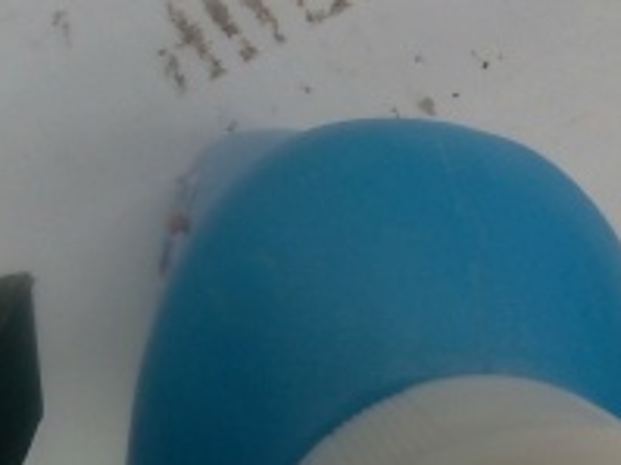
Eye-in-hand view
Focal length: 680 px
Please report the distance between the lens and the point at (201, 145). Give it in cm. 21.5
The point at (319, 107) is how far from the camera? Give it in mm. 221
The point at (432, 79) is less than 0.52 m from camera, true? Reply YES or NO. YES
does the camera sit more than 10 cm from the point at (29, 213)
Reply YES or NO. YES
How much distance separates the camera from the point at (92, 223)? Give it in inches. 8.3
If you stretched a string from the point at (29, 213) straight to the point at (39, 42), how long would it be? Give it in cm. 5.3
